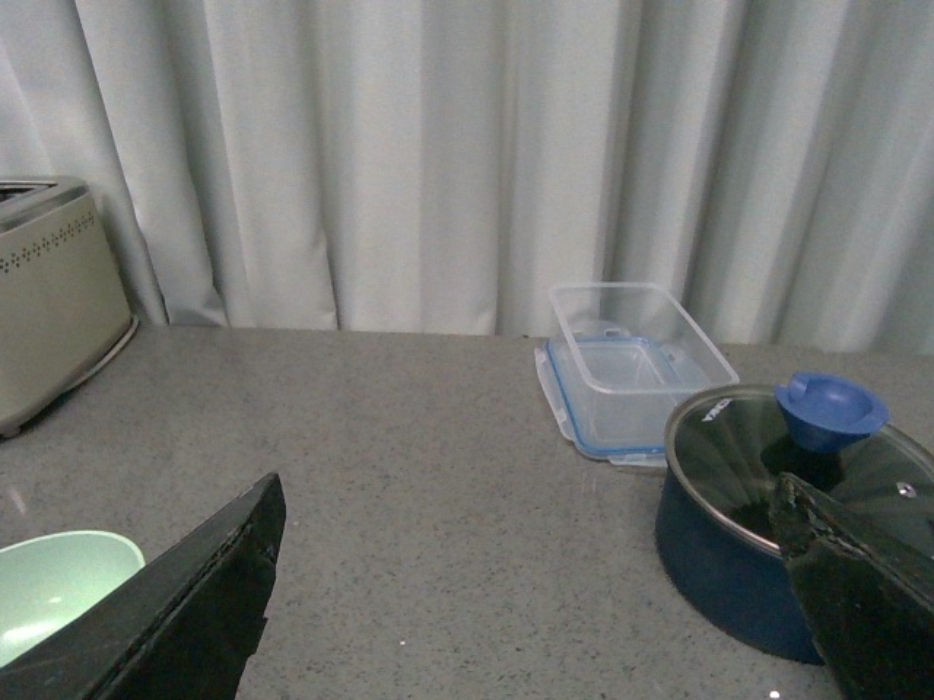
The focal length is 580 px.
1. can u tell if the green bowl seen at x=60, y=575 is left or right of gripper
left
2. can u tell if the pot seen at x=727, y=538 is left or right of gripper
right
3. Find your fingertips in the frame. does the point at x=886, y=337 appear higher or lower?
higher
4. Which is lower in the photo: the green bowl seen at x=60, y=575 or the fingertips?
the green bowl seen at x=60, y=575
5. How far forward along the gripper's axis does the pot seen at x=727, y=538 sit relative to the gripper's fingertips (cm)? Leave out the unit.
16.2
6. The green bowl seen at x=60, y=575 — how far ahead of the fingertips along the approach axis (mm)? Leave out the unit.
167
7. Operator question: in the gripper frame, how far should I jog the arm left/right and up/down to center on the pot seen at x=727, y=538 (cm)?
right: 14.2, down: 19.0
